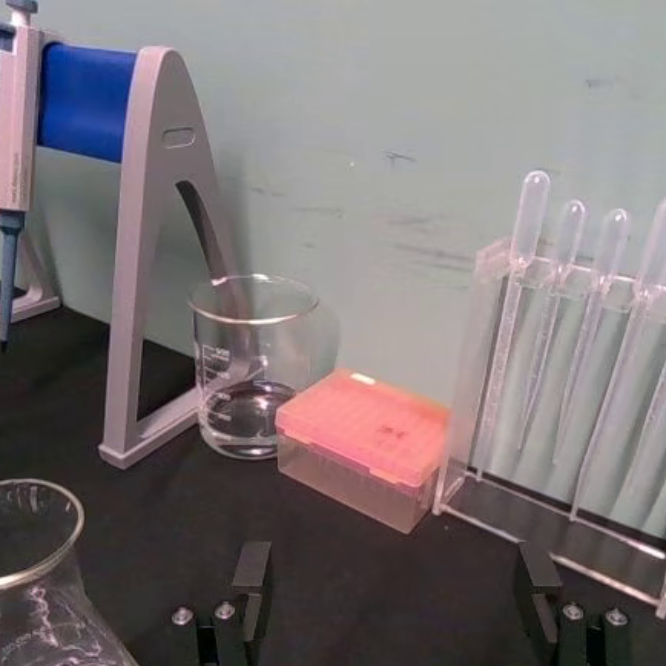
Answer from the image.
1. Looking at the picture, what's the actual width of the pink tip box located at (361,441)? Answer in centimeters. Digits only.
12
